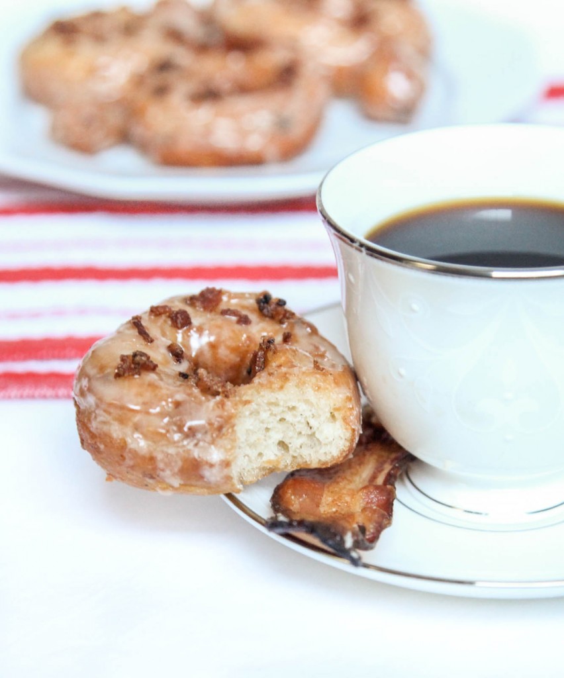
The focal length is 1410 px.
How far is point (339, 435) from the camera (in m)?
0.395
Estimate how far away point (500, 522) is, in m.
0.390
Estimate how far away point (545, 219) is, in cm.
43.2
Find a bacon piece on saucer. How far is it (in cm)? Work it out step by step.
Pixel: (343, 496)
Endpoints: (279, 533), (405, 451)
Span in pixels = sqrt((405 - 279)^2 + (533 - 451)^2) = 150 px
Physical span ≈ 4.1 cm
Depth = focal length * physical span / span in pixels = 1410 * 4.1 / 150 = 38.5 cm
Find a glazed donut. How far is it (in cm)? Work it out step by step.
Pixel: (214, 396)
Endpoints: (76, 402), (357, 388)
Span in pixels = sqrt((357 - 76)^2 + (402 - 388)^2) = 281 px
Physical span ≈ 7.9 cm
Depth = focal length * physical span / span in pixels = 1410 * 7.9 / 281 = 39.6 cm
